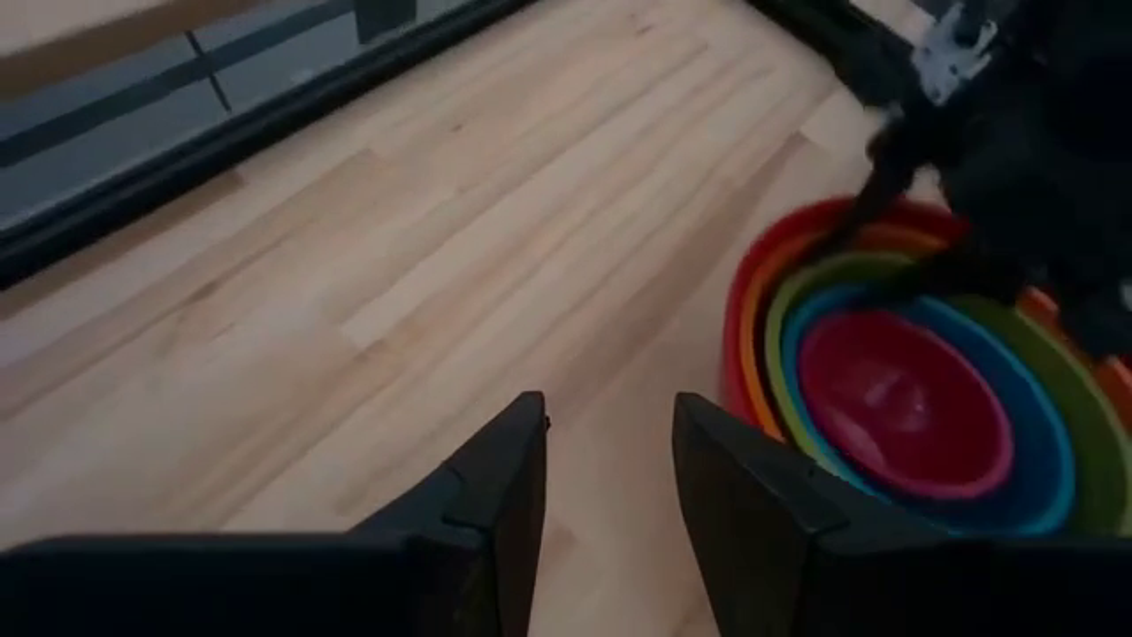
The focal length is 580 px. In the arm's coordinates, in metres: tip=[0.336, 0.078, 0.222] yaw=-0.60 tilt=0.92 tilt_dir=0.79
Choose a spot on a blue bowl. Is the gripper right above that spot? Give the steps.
Blue bowl: pixel (1028, 506)
Where the gripper would land: (495, 578)
Offset right in the image: about 0.250 m
Offset up in the image: about 0.027 m
Image right, in the arm's axes = (cos(yaw), sin(yaw)) = (cos(-0.60), sin(-0.60)) = (0.825, -0.565)
Image up, in the arm's axes = (-sin(yaw), cos(yaw)) = (0.565, 0.825)
Move = offset right * image right + offset up * image up = 0.250 * (0.825, -0.565) + 0.027 * (0.565, 0.825) = (0.222, -0.119) m
New position = tip + move = (0.336, 0.078) + (0.222, -0.119) = (0.558, -0.041) m
Distance to move = sqrt(0.222^2 + (-0.119)^2) = 0.252 m
Lined up (within 0.02 m)? 0.252 >= 0.02, so no
